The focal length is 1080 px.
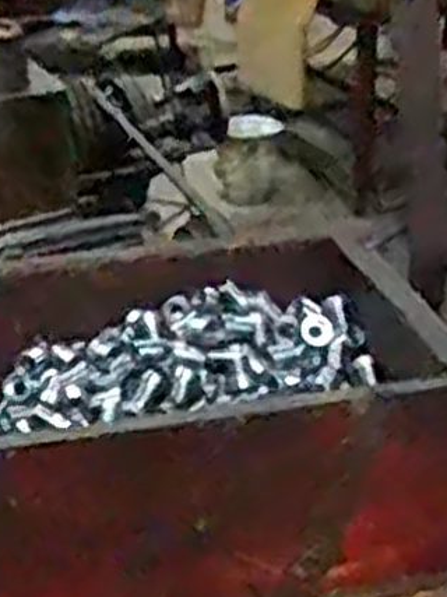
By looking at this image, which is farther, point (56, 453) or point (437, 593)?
point (437, 593)

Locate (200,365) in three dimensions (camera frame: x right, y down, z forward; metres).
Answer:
(-0.016, 0.045, 0.725)

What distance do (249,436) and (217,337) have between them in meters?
0.139

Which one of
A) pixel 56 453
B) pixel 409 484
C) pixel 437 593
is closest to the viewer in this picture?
pixel 56 453

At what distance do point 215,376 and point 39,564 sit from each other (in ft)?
0.593

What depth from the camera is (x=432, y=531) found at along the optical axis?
66.1cm

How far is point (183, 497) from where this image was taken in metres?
0.616

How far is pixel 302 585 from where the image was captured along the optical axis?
65.8 cm

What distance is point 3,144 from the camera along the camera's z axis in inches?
50.00

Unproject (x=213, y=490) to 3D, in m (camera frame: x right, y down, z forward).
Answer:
(-0.006, 0.111, 0.617)

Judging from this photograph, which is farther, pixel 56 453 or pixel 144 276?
pixel 144 276

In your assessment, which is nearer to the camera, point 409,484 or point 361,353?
point 409,484

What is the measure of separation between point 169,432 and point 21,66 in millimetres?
859

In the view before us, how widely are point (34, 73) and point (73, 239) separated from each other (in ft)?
1.319

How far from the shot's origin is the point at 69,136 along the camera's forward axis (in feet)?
4.307

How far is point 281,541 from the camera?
643mm

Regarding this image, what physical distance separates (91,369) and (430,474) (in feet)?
0.807

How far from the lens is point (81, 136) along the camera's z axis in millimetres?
1352

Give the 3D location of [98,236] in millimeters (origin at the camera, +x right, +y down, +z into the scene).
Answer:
(-123, -59, 1065)

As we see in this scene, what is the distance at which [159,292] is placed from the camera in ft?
2.645

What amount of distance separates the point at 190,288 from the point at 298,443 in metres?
0.229

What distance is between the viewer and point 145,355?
0.734 metres

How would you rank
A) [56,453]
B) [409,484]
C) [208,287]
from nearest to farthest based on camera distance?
[56,453]
[409,484]
[208,287]
